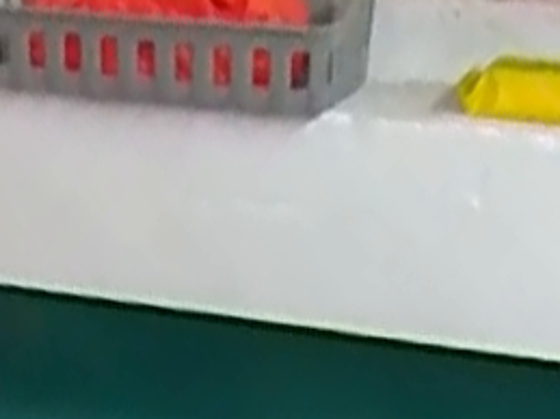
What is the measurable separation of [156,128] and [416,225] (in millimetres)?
173

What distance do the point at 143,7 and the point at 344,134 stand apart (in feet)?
0.48

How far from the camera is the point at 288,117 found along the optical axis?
897 mm

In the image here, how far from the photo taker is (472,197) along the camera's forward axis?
0.88m

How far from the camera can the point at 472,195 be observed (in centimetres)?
88.2

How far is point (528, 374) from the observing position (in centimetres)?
90.8

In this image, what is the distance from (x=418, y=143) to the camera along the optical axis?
87.2 cm

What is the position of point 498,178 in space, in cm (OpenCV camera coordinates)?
(12.6, -1.8, 87.7)

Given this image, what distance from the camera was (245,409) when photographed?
0.92 meters

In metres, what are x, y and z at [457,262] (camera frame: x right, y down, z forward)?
(0.105, 0.032, 0.895)

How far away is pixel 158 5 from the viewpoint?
0.91m

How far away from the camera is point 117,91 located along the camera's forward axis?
3.048ft

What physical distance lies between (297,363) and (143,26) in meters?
0.23

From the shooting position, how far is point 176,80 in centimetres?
90.9

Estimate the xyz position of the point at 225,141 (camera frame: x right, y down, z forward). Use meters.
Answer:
(-0.033, -0.041, 0.905)

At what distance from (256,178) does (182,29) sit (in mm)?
99

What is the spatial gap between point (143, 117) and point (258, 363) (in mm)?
169

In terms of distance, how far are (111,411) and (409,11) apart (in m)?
0.32
